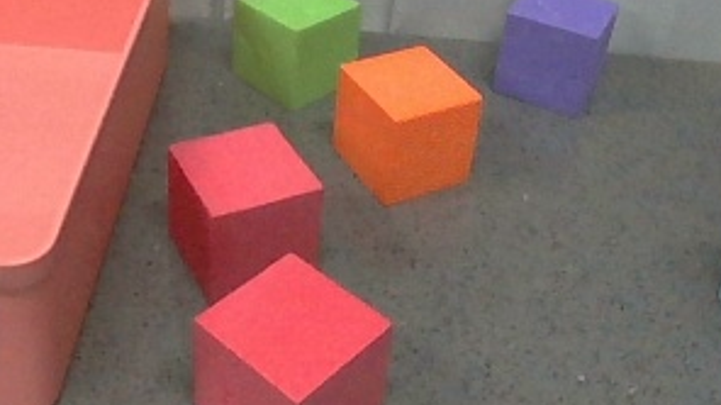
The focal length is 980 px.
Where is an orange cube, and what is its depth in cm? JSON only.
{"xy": [407, 118], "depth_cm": 52.6}
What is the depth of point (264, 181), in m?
0.474
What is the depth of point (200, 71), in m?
0.675
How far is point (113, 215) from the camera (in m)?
0.513
